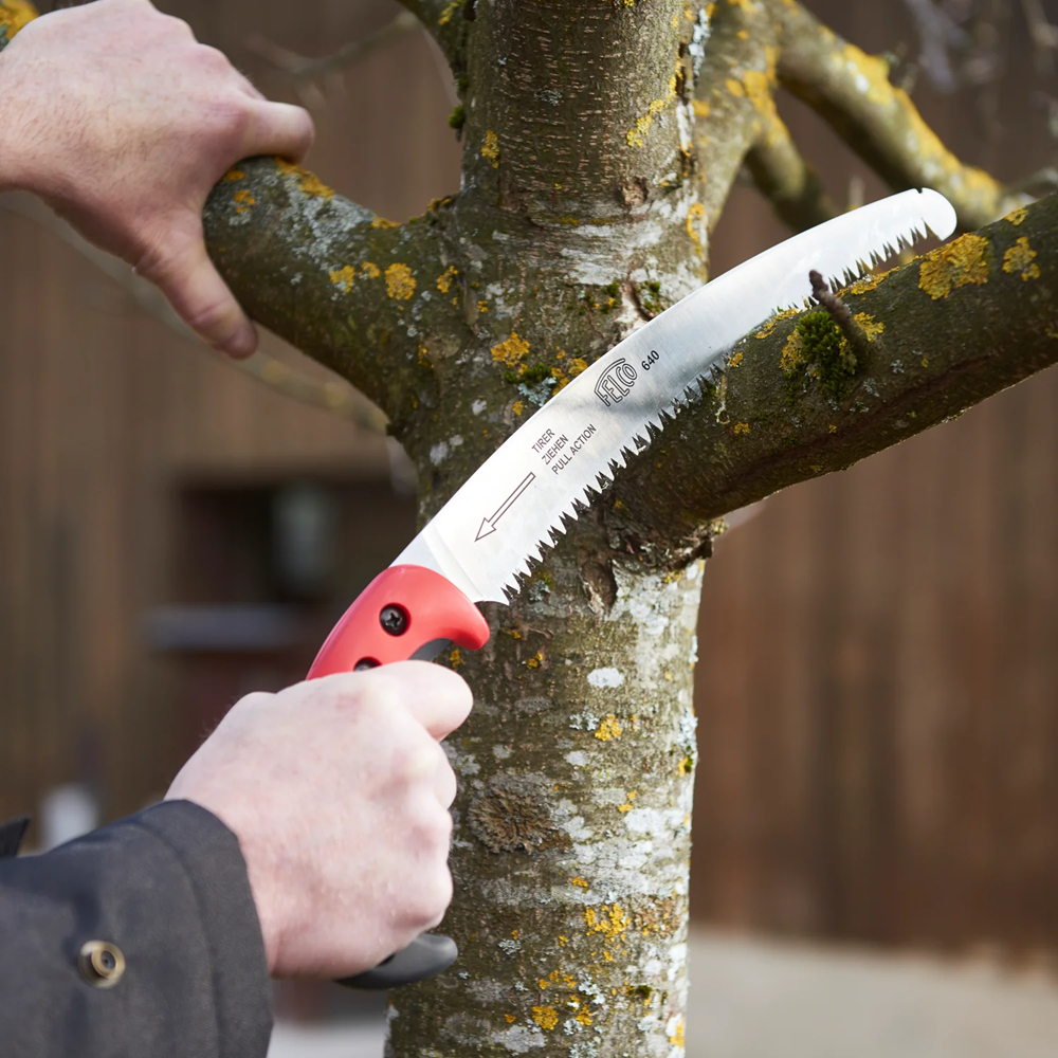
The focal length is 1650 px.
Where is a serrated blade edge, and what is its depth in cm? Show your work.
Position in the image: (640, 398)
Endpoints: (395, 563), (932, 190)
Size in the image = sqrt((932 - 395)**2 + (563 - 190)**2) = 654 px
Physical size ~ 25.0 cm
Depth = focal length * physical size / size in the image = 1650 * 25.0 / 654 = 63.1 cm
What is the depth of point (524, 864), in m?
0.625
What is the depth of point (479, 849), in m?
0.629
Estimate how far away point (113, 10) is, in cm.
70.4
